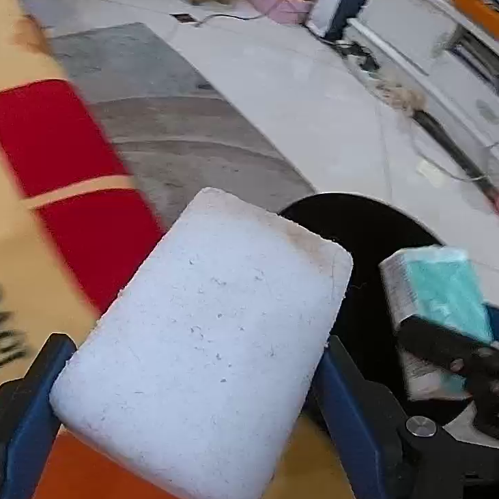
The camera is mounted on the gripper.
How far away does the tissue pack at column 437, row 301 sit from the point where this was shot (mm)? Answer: 170mm
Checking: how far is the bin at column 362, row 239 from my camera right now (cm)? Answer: 34.0cm
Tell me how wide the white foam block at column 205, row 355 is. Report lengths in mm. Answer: 53mm
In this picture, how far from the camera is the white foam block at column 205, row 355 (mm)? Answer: 97mm
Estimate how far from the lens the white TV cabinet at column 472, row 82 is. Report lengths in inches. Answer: 46.3in
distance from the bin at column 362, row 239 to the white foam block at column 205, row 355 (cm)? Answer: 28.2cm
